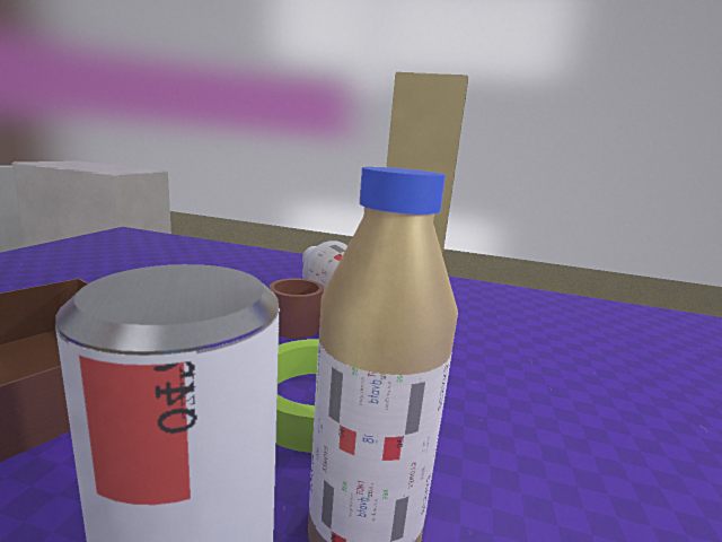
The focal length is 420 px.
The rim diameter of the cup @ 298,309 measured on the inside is 4.2 cm.
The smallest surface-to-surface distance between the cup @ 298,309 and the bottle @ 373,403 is 17.1 cm.
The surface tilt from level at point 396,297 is 67 degrees.
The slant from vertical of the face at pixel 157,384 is 0 degrees.
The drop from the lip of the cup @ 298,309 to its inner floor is 4.0 cm.
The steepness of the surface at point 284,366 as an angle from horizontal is 90 degrees.
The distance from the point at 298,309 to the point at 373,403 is 23.0 cm.
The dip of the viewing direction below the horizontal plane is 17 degrees.
